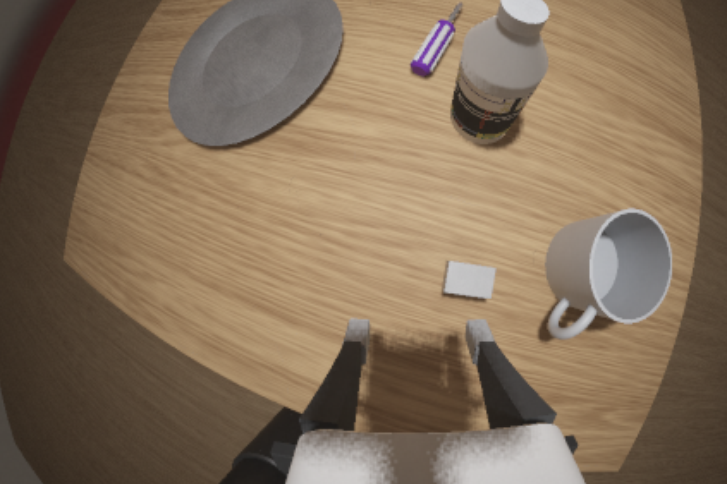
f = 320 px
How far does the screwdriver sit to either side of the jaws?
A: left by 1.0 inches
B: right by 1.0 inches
B
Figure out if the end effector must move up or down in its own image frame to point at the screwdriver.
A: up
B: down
A
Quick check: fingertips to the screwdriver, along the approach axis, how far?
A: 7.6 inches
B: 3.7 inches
A
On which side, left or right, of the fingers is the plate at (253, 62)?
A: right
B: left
B
